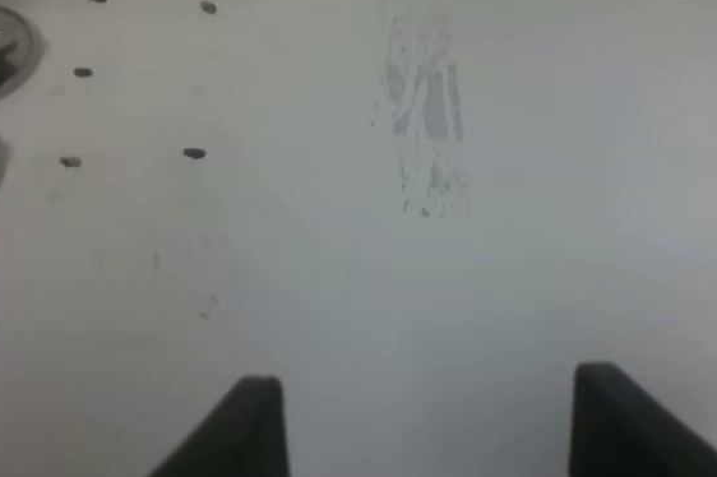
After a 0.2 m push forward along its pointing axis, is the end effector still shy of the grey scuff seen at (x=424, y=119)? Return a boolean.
true
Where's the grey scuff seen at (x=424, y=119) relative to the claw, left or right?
right
